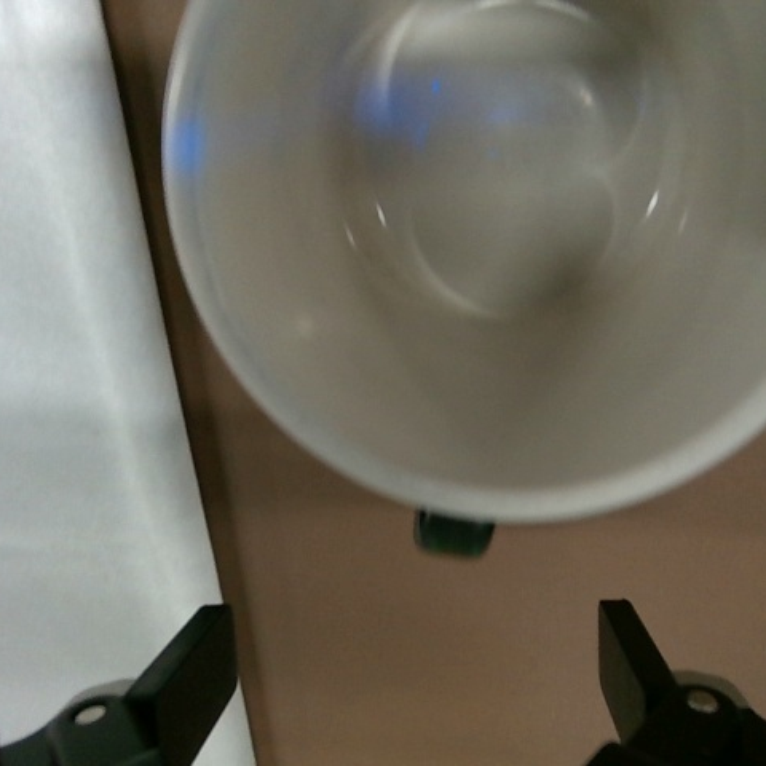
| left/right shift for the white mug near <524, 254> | 29 mm to the right |
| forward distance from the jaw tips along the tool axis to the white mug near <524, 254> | 17 mm |
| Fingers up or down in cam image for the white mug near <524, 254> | up |
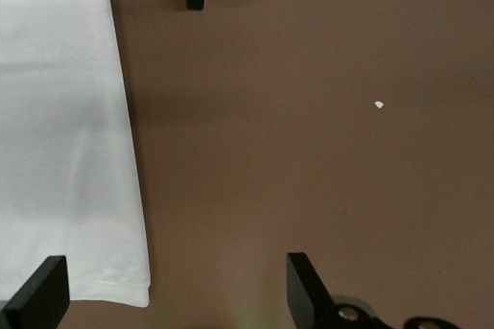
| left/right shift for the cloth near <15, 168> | 226 mm to the left |
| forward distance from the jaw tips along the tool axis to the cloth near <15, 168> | 310 mm |
